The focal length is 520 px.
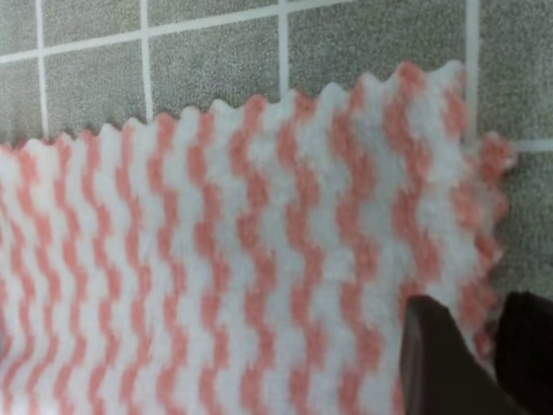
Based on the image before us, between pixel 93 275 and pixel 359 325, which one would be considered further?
pixel 93 275

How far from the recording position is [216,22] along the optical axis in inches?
5.78

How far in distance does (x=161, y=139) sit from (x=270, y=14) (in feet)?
0.157

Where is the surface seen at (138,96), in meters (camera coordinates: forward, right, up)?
(0.163, -0.040, 0.039)

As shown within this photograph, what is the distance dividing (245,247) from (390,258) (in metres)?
0.041

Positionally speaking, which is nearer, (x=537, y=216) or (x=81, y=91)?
(x=537, y=216)

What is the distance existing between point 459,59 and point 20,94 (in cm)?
14.8

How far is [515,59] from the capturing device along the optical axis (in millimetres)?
112

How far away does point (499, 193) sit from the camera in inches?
4.59

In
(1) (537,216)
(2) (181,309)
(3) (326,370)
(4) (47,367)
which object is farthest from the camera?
(4) (47,367)

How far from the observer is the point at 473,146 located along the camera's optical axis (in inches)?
4.62

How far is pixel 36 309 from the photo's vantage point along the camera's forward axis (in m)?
0.189

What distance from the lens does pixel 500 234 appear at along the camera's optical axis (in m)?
0.118

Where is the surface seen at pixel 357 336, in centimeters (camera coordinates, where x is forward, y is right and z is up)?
(13.3, 2.3, -2.9)

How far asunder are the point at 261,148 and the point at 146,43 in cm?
5.1

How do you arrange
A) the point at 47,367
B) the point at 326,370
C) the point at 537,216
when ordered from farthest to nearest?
the point at 47,367 → the point at 326,370 → the point at 537,216

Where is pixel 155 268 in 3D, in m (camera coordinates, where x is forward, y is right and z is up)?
(0.163, -0.034, -0.014)

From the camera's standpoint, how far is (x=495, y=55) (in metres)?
0.114

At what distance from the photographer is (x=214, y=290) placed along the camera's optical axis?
153 millimetres

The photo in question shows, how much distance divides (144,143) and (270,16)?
0.174ft

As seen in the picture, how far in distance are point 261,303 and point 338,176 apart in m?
0.041

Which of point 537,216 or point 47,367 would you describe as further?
point 47,367

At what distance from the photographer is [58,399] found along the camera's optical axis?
0.564 feet
